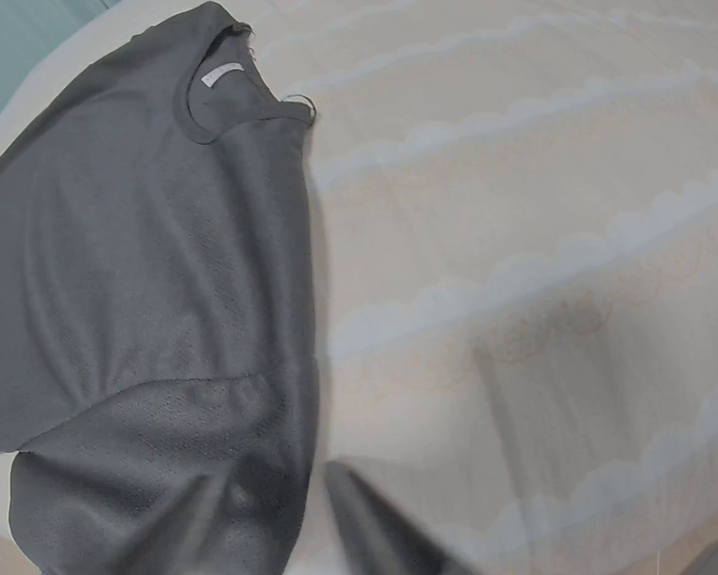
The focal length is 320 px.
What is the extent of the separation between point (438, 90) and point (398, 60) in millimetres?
40

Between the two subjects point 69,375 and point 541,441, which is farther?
point 69,375

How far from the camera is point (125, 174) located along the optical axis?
0.17 meters

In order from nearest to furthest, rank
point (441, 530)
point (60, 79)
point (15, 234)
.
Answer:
1. point (441, 530)
2. point (15, 234)
3. point (60, 79)

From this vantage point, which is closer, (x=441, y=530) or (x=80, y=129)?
(x=441, y=530)

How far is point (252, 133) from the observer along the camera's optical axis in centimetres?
16.2

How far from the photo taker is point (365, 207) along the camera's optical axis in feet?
0.44

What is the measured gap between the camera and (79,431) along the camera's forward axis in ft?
0.41

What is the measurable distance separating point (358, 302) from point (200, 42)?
29.9 centimetres

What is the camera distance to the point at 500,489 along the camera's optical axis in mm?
87

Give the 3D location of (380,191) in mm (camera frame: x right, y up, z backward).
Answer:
(10, 41, -138)

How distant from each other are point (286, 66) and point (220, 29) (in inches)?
4.58

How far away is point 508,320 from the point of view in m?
0.11

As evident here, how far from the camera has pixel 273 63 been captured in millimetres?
199

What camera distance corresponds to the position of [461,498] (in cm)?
8.7

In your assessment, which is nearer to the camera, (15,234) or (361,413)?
(361,413)

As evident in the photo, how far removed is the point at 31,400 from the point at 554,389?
258 mm

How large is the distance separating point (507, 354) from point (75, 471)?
0.22m

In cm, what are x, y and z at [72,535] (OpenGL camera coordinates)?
(-14.5, -13.7, -9.6)

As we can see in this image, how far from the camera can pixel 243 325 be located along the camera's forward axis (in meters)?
0.11

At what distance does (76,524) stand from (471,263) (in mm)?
231

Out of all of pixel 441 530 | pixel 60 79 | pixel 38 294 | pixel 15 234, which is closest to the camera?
pixel 441 530

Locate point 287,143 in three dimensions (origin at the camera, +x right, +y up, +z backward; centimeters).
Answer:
(-3.4, 7.4, -15.4)
